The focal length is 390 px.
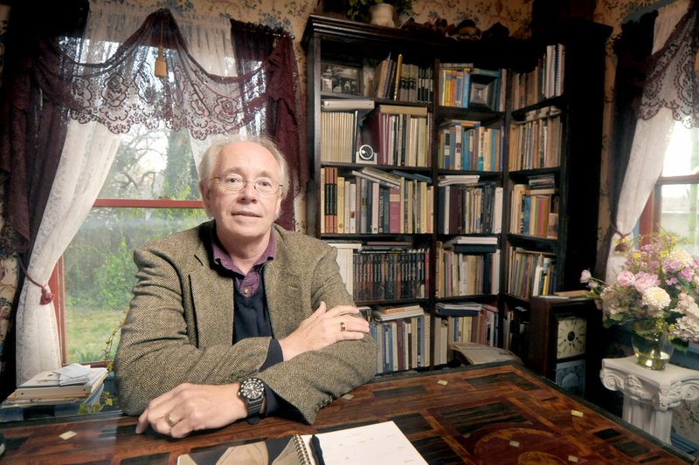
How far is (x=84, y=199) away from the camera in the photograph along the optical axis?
2.09 m

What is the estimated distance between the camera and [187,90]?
2.14 metres

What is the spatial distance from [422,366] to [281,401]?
1875 mm

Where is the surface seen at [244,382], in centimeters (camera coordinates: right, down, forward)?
(-23, 33, 86)

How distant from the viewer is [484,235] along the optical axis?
8.81 ft

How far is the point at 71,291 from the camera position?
7.45 ft

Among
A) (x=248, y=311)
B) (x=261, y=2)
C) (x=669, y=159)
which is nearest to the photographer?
(x=248, y=311)

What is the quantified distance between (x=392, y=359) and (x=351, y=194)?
1.06 m

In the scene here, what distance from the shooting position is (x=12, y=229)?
2004 mm

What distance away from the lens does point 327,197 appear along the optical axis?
2307 mm

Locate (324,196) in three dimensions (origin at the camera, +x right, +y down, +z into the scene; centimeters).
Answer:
(-15, -21, 230)

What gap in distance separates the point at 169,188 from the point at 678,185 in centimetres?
276

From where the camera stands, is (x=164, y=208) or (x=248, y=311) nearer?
(x=248, y=311)

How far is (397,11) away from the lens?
96.1 inches

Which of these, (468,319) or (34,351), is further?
(468,319)

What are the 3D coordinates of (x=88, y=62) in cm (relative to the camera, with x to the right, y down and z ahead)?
(-135, -88, 203)

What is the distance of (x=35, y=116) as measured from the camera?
1.99m

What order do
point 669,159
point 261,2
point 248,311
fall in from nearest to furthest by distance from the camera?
point 248,311 < point 669,159 < point 261,2

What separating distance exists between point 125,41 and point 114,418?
6.49 ft

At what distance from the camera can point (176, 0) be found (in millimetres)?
2246

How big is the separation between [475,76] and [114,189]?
234 cm

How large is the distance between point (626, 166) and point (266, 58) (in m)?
2.06
